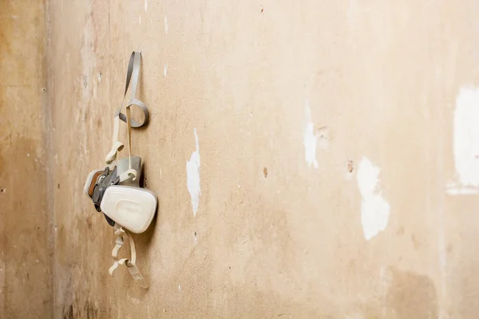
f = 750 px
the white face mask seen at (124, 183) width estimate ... 0.4 ft
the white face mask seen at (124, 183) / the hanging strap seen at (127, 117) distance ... 0.4 ft
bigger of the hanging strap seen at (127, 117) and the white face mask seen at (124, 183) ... the white face mask
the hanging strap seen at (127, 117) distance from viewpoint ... 4.6 ft
